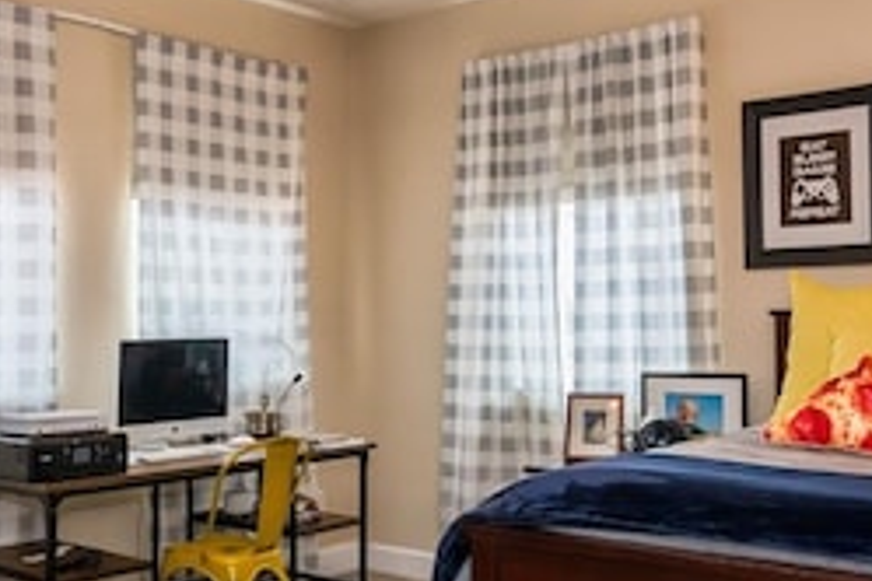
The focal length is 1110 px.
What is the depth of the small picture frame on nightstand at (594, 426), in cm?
431.2
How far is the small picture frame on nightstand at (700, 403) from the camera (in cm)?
408.2
